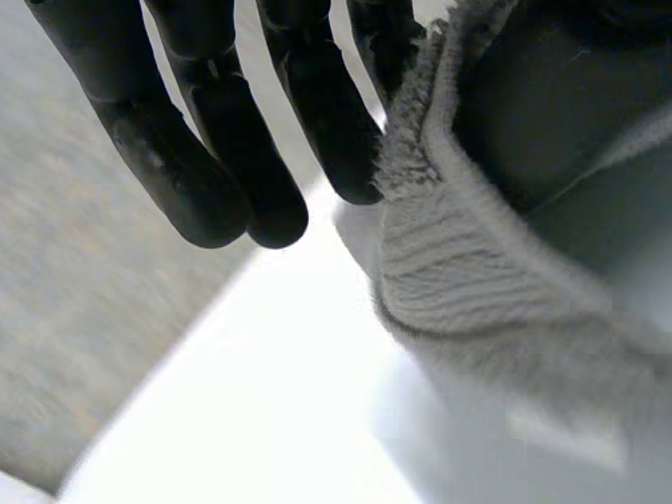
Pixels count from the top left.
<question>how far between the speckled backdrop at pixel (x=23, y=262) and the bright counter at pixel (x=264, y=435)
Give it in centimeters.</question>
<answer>38.9 cm</answer>
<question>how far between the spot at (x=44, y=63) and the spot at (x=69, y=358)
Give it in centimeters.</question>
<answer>31.8 cm</answer>
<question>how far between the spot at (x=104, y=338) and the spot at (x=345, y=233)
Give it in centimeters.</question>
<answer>33.5 cm</answer>
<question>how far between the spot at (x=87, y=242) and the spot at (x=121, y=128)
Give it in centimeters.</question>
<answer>51.8 cm</answer>
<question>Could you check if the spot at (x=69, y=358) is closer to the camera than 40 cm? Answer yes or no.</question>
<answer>no</answer>
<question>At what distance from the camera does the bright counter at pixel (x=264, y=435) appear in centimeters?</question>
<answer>32.6 cm</answer>
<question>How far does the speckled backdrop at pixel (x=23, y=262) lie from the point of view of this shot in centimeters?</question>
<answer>56.6 cm</answer>
